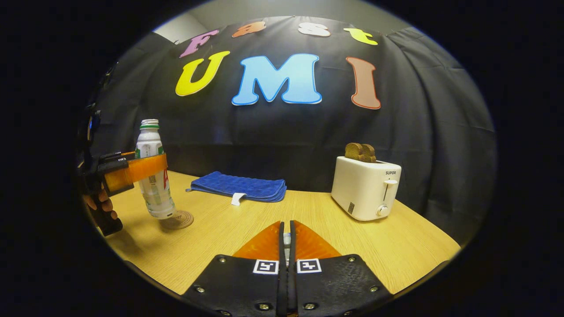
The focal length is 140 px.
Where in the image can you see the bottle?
(152, 185)

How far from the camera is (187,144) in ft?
1.786

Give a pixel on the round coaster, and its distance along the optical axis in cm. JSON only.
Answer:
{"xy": [177, 219], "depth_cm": 23.6}

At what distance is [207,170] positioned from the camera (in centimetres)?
58.0

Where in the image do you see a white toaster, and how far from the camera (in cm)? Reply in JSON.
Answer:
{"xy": [365, 186], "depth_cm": 27.3}

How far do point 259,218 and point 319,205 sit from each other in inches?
7.66

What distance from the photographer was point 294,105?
482mm

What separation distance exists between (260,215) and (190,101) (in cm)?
63.7

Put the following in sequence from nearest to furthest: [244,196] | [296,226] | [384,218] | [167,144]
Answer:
[296,226]
[384,218]
[244,196]
[167,144]

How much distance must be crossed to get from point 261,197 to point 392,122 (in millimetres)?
638

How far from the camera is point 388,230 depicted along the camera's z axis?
0.222 m

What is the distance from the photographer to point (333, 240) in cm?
22.8

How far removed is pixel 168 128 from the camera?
52.3 cm

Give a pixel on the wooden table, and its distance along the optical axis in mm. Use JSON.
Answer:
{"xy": [343, 237], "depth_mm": 233}

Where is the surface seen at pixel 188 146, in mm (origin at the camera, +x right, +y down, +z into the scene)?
(-446, -84, 547)

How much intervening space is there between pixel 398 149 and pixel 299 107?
0.470 m

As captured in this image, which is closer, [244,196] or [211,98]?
[244,196]

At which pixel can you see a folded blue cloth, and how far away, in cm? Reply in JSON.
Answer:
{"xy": [238, 186], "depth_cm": 47.3}

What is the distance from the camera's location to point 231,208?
36.0cm

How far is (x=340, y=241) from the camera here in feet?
0.730

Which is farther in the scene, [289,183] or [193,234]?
[289,183]

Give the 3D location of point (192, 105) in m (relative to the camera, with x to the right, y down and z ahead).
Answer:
(-0.420, -0.297, 0.502)
